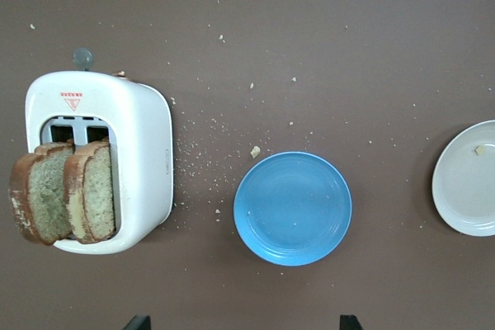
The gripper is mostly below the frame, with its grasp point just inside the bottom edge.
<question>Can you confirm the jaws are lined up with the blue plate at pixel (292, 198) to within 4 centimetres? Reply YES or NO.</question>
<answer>NO</answer>
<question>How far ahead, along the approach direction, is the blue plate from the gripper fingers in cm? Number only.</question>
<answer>39.1</answer>
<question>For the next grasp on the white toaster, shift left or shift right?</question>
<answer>left</answer>
